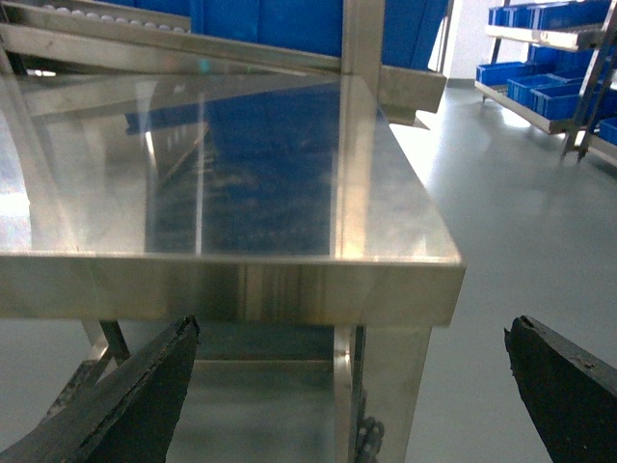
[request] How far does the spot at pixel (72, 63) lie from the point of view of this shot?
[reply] roughly 69.6 centimetres
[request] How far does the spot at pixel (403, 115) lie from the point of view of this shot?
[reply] roughly 76.1 centimetres
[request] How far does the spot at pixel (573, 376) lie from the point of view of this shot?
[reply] roughly 7.6 centimetres
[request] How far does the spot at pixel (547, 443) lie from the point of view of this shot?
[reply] roughly 8.6 centimetres
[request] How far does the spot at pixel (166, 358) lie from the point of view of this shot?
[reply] roughly 8.4 centimetres
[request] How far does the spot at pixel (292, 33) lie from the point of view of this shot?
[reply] roughly 70.8 centimetres
